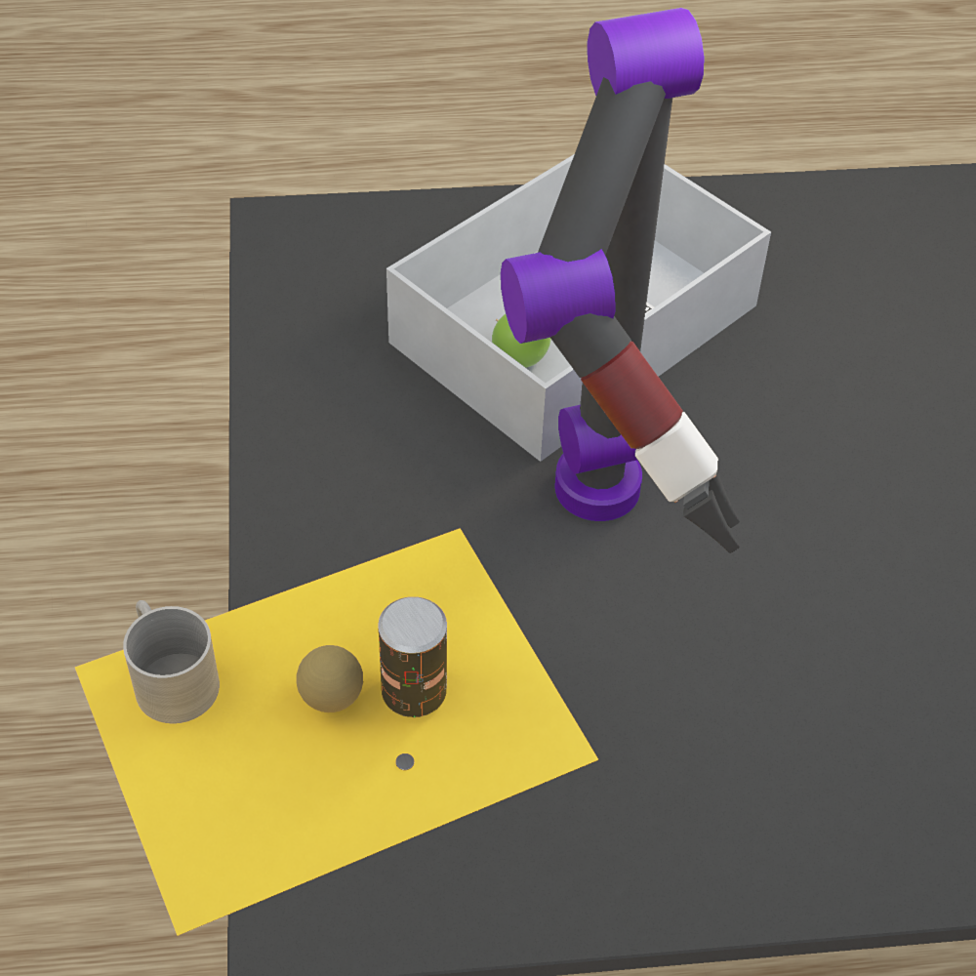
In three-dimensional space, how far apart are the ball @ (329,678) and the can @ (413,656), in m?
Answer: about 0.10 metres
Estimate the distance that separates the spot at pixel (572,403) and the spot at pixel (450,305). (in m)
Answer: about 0.27 metres
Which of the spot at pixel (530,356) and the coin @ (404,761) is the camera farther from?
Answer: the spot at pixel (530,356)
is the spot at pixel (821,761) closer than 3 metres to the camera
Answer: yes
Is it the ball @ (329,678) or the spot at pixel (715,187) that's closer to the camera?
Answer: the ball @ (329,678)
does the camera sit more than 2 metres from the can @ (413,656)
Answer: no
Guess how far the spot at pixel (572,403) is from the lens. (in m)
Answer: about 1.84 metres
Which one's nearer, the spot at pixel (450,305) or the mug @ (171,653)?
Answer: the mug @ (171,653)
